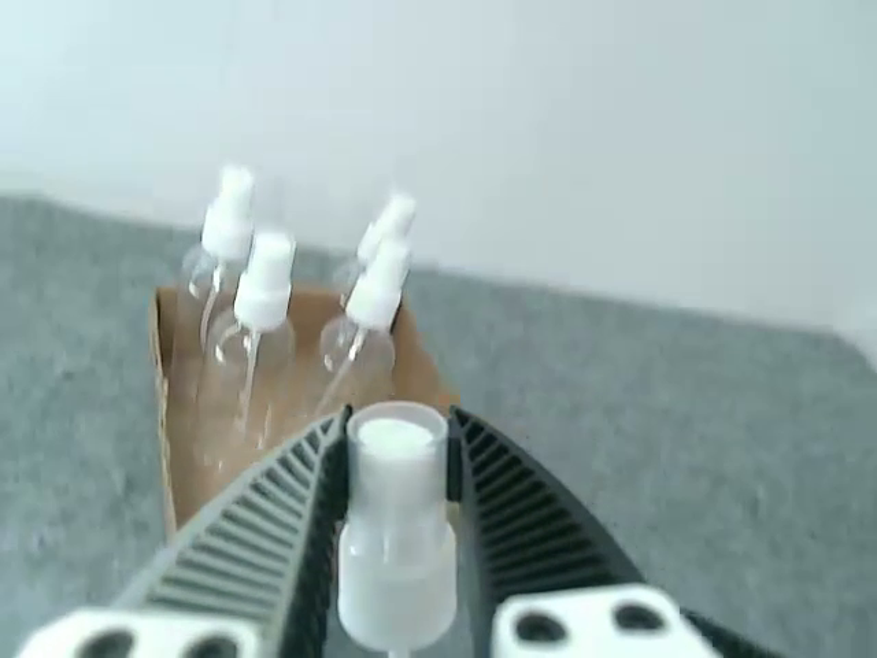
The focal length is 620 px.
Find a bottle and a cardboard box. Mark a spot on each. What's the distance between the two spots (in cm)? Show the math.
Bottle: at (251, 339), depth ≈ 29.1 cm
Cardboard box: at (418, 383), depth ≈ 41.5 cm
Difference across the image ≈ 8.1 cm
Depth difference = 41.5 - 29.1 = 12.4 cm
Distance = √(difference across the image² + depth difference²) = √(8.1² + 12.4²) = 14.8 cm
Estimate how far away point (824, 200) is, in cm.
62.1
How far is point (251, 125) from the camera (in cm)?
44.9
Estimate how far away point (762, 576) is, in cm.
42.9
